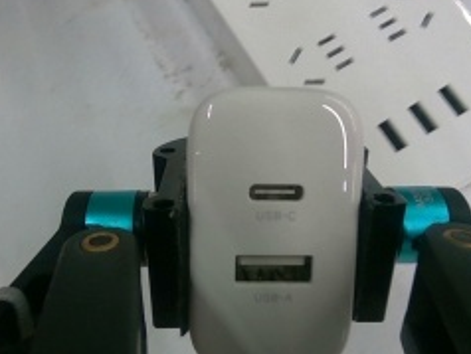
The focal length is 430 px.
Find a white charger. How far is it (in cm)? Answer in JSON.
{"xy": [276, 226], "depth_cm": 7.2}
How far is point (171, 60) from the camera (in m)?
0.21
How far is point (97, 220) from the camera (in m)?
0.08
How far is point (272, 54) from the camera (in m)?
0.17
